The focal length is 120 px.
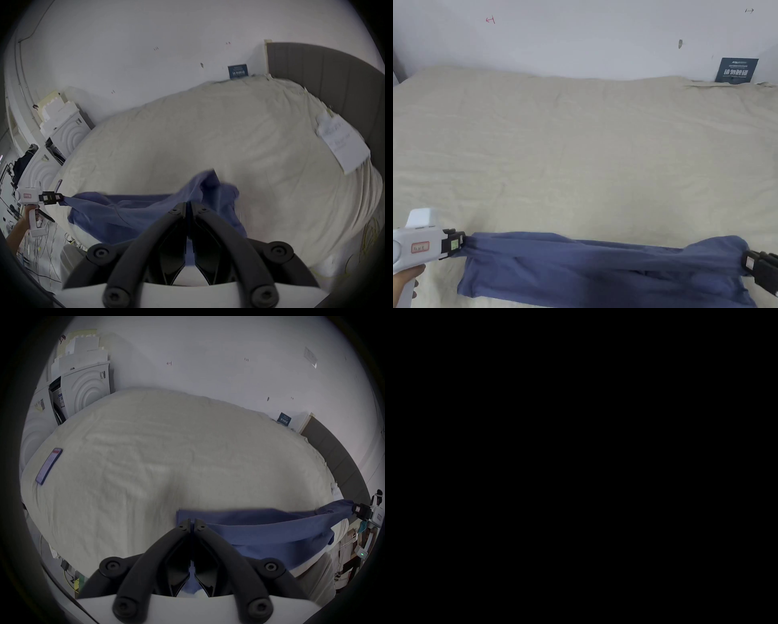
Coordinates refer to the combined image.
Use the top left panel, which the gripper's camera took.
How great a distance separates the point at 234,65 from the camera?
86.4 centimetres

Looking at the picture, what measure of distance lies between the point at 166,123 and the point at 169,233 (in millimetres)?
565

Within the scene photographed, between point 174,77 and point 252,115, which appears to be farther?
point 174,77

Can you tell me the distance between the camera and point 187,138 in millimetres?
447

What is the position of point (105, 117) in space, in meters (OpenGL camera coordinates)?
(-1.152, 0.470, -1.299)

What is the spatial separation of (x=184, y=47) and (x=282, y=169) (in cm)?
111.9

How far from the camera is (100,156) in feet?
1.895

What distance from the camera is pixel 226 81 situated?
876 mm

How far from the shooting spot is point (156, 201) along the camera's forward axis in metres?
0.308

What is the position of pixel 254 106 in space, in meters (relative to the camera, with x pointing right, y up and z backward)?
(0.271, 0.207, -0.465)

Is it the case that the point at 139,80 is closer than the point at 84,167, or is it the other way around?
the point at 84,167

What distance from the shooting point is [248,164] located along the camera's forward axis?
303 millimetres

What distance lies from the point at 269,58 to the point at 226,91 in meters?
0.571

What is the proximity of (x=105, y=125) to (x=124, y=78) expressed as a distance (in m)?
0.524

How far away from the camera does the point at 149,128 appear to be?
1.954 ft

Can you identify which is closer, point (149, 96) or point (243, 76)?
point (243, 76)

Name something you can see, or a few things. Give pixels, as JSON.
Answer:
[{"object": "grey headboard", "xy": [332, 77]}]

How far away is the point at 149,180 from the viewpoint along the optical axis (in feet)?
1.188
